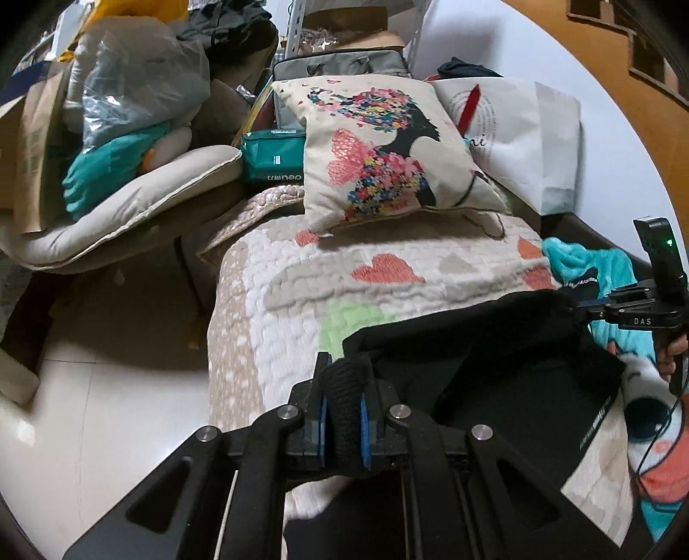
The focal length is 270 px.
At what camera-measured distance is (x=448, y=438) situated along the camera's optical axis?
0.068m

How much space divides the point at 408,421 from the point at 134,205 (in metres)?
0.443

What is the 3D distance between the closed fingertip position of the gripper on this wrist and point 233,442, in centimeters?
7.3

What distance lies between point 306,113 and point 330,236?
20.9 centimetres

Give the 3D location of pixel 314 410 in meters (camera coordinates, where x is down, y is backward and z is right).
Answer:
(0.040, -0.081, -0.009)

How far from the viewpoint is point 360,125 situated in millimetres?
349

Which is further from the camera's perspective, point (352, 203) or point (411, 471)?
point (352, 203)

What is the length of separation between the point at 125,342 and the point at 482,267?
0.911 m

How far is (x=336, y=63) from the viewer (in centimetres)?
53.8

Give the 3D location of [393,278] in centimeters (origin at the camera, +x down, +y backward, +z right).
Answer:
(-1.4, -34.4, 6.6)

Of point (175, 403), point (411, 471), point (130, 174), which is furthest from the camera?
point (175, 403)

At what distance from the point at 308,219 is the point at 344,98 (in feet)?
0.788

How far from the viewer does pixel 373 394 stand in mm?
90

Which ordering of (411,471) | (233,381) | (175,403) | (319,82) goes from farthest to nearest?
(175,403) > (319,82) > (233,381) > (411,471)

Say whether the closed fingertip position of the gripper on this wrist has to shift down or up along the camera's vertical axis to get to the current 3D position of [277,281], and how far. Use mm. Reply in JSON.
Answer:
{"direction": "up", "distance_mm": 45}

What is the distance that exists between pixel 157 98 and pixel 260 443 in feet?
2.067

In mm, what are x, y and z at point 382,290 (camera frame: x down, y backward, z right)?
(2, -326, 49)

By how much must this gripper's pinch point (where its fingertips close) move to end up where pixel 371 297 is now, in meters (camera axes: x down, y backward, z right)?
(-0.024, -0.191, 0.035)

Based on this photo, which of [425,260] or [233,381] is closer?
[233,381]

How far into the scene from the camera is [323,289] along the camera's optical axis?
32.2 centimetres

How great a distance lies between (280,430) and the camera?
0.068m

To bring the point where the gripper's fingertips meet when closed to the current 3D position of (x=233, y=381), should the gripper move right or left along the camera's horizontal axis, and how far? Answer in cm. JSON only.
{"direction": "left", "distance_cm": 11.8}

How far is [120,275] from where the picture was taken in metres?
0.738

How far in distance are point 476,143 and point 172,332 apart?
963mm

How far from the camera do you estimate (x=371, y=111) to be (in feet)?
1.185

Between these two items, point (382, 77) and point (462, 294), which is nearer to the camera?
point (462, 294)

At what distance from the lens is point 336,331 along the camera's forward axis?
28.6 cm
